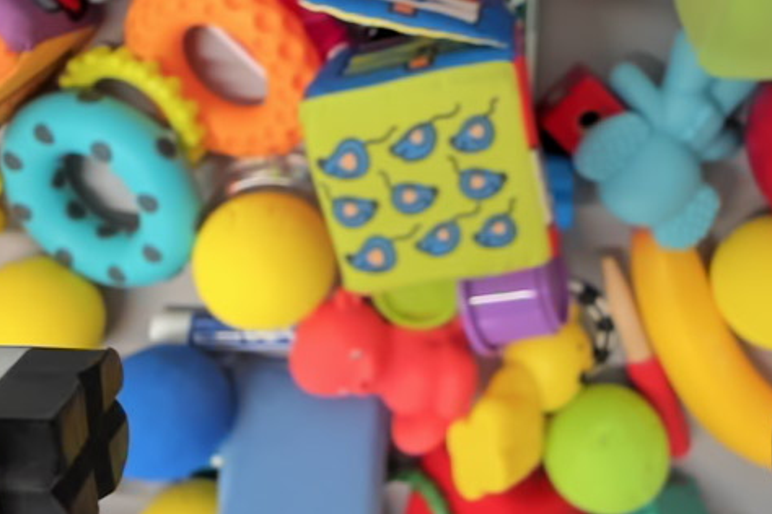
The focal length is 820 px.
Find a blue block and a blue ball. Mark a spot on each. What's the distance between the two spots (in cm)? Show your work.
Blue block: pixel (303, 457), depth ≈ 39.7 cm
Blue ball: pixel (176, 396), depth ≈ 37.5 cm
Difference in the image plane ≈ 6.4 cm
Depth difference = 39.7 - 37.5 = 2.2 cm
Straight-line distance = √(difference in the image plane² + depth difference²) = √(6.4² + 2.2²) = 6.8 cm
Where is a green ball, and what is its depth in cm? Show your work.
Pixel: (606, 453)
Edge pixels: (567, 406), (650, 502)
Apparent span = √((650 - 567)² + (502 - 406)²) = 127 px
True span ≈ 5.9 cm
Distance from the camera = focal length · true span / apparent span = 820 · 5.9 / 127 = 38.1 cm
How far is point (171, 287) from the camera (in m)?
0.417
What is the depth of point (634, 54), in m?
0.381
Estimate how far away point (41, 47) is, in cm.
32.5
